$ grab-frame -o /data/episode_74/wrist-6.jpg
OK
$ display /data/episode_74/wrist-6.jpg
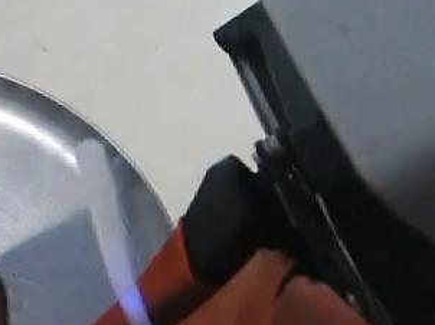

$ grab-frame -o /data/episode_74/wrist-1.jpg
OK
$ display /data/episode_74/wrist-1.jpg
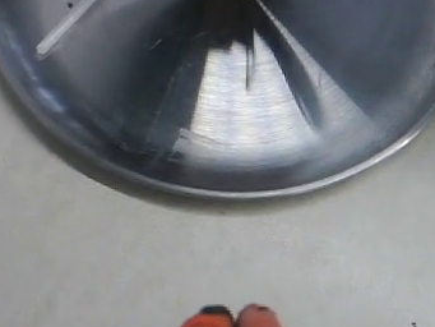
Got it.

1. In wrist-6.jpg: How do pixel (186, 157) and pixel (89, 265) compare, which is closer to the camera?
Pixel (89, 265), it seems.
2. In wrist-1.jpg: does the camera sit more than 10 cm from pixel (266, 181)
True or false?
True.
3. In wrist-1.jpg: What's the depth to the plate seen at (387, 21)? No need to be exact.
Looks like 33 cm.
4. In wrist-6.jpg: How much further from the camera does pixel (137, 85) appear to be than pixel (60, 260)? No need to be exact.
Pixel (137, 85) is 11 cm farther back.
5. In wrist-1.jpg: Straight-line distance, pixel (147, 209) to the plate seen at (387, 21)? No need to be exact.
Somewhere around 16 cm.
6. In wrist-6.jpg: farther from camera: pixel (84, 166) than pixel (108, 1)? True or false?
False.
